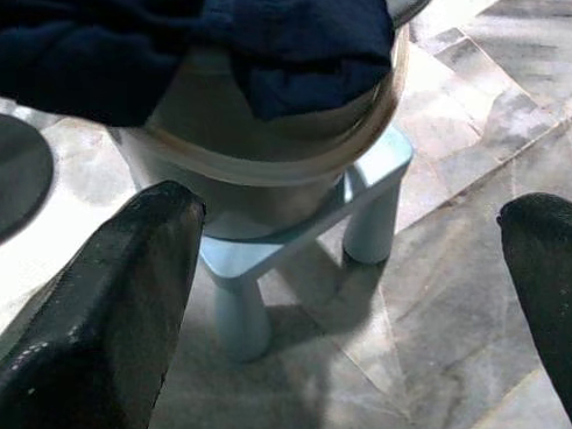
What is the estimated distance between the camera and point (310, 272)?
30.53 inches

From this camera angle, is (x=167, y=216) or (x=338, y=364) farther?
(x=338, y=364)

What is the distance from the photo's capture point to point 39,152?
2.810ft

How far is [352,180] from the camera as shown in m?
0.54

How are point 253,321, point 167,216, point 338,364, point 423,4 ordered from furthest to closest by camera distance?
point 338,364 > point 253,321 > point 423,4 > point 167,216

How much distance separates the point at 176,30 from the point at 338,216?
1.147 feet

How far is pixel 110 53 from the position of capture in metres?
0.20

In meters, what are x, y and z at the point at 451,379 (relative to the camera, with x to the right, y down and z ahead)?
(0.248, 0.247, 0.702)

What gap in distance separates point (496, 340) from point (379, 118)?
516mm

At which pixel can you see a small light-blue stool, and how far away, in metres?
[292, 247], 0.522 metres

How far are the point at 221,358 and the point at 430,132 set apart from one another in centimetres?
56.9

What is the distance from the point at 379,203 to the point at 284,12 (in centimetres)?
45.5

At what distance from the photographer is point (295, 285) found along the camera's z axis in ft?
2.51

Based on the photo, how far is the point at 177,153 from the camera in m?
0.29

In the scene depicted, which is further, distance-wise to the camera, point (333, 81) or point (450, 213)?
point (450, 213)

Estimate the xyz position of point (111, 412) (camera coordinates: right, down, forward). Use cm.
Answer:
(-2.4, 2.7, 6.7)

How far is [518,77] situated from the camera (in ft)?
3.27

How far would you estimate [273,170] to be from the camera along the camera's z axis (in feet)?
1.05
